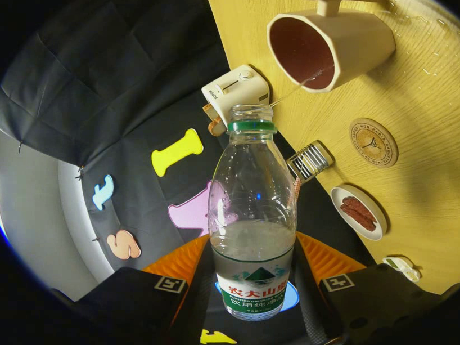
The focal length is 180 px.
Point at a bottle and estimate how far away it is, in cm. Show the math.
Position in the image: (252, 201)
Opposite edges: (208, 212), (296, 212)
Size in the image = 296 - 208 = 88 px
Actual size ~ 5.4 cm
Depth = focal length * actual size / size in the image = 180 * 5.4 / 88 = 11.0 cm
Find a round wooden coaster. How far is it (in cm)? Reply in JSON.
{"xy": [372, 140], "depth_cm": 26.8}
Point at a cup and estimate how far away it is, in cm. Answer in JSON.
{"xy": [330, 44], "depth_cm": 9.4}
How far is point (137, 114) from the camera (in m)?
0.90
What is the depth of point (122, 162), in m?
0.90
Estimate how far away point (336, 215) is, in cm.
61.3
